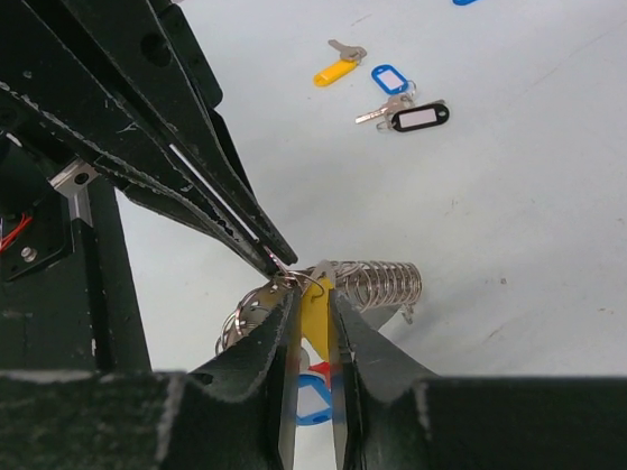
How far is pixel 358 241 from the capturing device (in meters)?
0.331

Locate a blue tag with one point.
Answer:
[312, 401]

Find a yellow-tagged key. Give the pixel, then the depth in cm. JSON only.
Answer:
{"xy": [334, 72], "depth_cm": 44.2}

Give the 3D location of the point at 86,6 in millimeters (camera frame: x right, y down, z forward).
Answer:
(-60, -60, 117)

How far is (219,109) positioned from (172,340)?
252mm

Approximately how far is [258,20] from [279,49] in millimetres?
76

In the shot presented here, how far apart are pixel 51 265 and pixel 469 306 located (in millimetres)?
368

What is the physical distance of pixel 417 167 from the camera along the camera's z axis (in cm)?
35.2

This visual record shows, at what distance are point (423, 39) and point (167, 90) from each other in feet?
1.209

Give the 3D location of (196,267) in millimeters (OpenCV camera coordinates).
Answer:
(-96, 27, 361)

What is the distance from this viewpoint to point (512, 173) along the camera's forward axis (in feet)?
1.066

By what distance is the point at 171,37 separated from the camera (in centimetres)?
16.2

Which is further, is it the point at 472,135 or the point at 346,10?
the point at 346,10

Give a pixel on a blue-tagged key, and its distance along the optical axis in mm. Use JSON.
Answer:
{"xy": [389, 80], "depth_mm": 413}

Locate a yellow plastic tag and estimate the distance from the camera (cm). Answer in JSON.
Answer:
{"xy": [315, 313], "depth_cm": 15.9}

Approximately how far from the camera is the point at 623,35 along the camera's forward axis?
1.202ft

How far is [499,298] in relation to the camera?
10.93 inches

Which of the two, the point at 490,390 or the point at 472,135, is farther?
the point at 472,135

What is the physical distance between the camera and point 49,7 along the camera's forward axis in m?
0.116

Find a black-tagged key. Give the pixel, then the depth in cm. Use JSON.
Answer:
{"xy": [418, 117], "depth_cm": 37.6}

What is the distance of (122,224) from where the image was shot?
16.32 inches

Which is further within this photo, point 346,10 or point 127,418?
point 346,10
